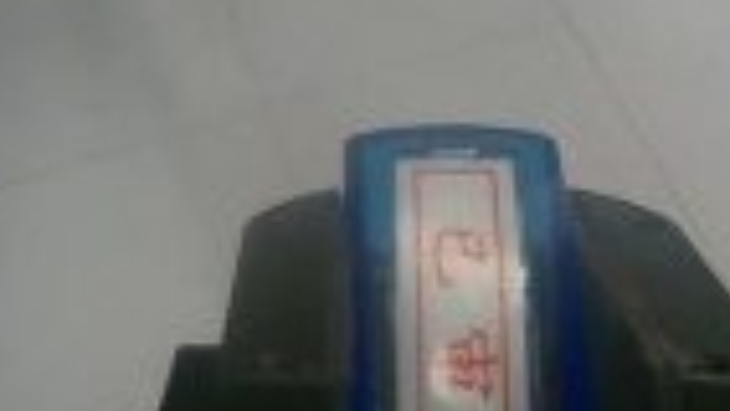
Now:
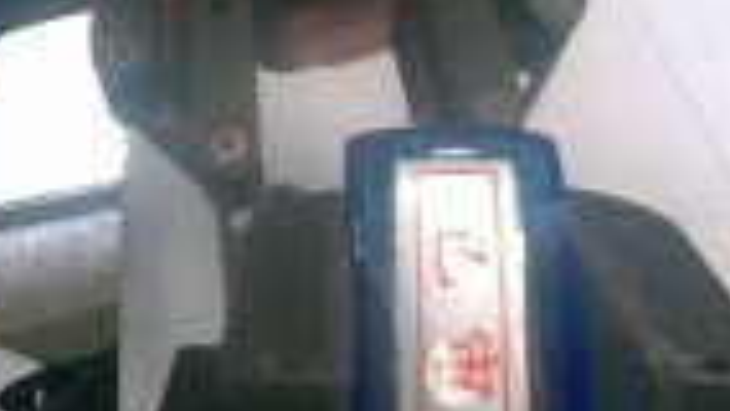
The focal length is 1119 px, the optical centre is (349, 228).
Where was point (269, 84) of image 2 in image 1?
out of view
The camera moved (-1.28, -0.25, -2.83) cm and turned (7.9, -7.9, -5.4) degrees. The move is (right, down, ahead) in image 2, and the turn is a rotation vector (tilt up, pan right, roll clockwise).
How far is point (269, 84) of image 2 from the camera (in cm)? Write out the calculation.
In image 1: out of view, so can't triangulate
Estimated depth ≈ 42.0 cm
